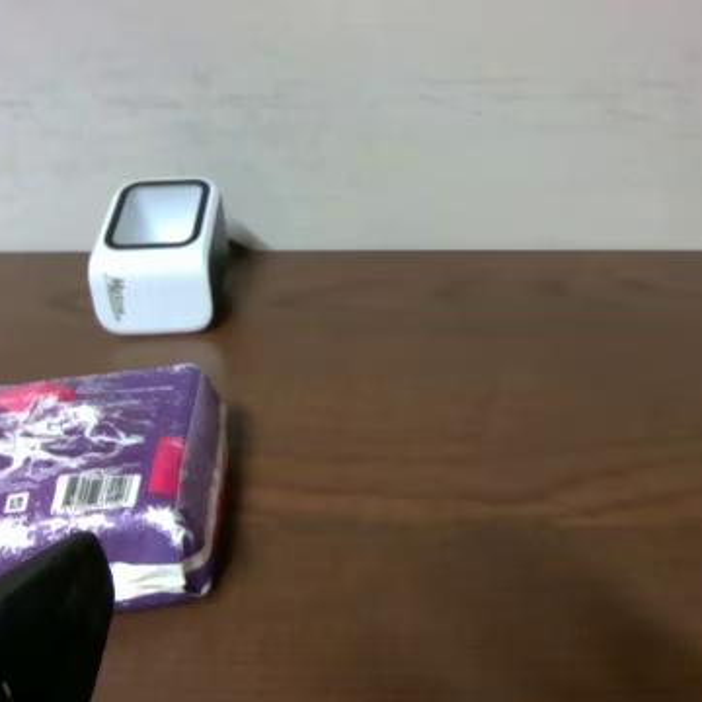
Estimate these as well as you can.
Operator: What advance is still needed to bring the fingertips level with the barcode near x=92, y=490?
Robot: Approx. 13.7 cm
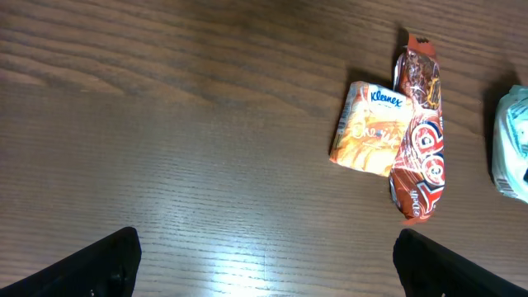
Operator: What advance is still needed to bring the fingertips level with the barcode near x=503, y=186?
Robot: Approx. 15.6 cm
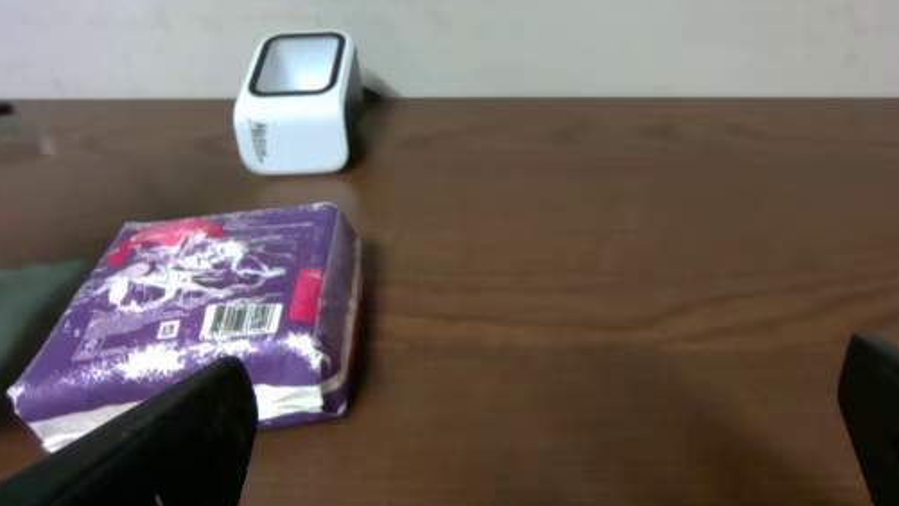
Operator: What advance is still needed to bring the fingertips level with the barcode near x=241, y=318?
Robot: Approx. 13.7 cm
